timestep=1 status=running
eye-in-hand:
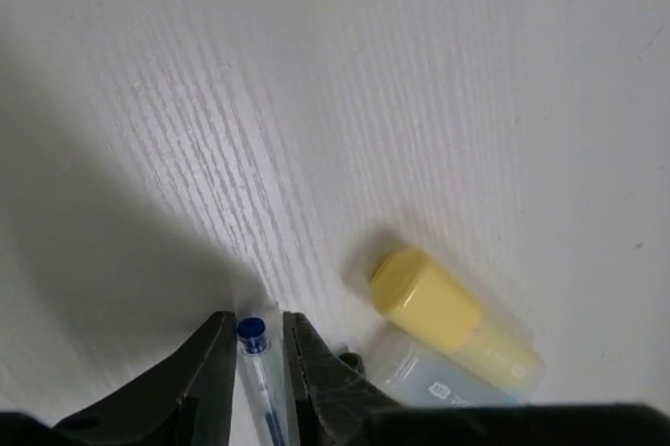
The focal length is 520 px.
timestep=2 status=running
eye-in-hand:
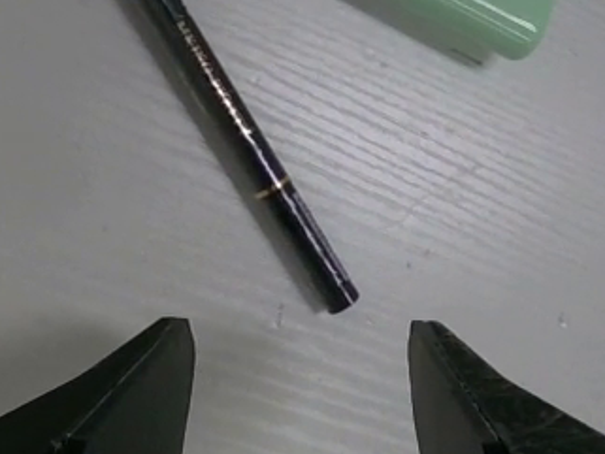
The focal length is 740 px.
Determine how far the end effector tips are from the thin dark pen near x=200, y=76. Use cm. 6.6 centimetres
